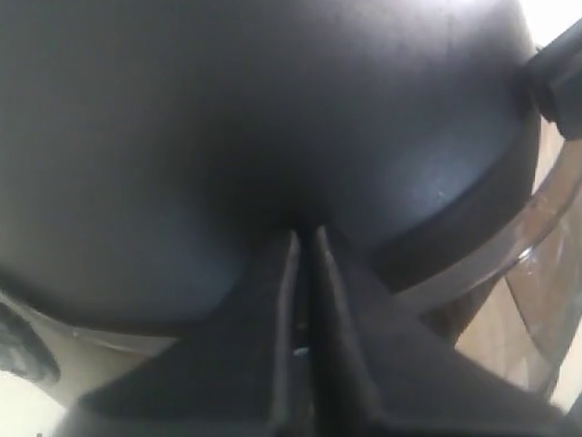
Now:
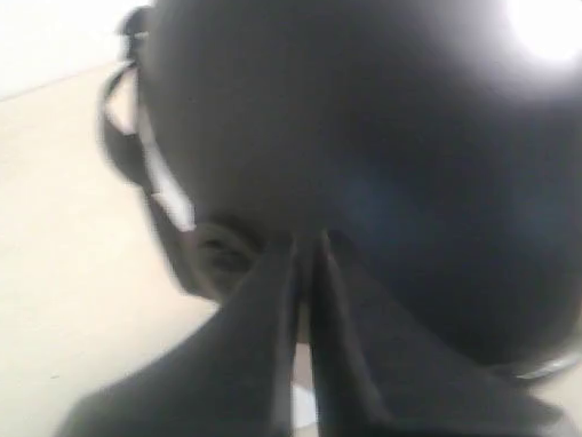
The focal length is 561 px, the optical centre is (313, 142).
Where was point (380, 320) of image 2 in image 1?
on the gripper
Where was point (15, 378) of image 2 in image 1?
out of view
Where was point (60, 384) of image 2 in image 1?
out of view
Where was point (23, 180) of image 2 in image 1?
out of view
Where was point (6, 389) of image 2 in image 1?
out of view
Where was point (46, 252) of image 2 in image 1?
out of view
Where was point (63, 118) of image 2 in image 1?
out of view
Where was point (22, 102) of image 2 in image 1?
out of view
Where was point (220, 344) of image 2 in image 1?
on the gripper
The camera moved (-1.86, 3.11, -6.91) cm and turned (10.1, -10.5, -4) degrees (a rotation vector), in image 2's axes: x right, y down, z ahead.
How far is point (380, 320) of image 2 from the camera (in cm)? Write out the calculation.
In image 1: it moves with the camera, so can't triangulate
Estimated depth ~ 8.4 cm
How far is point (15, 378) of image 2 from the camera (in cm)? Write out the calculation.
In image 1: out of view, so can't triangulate
Estimated depth ~ 48.5 cm
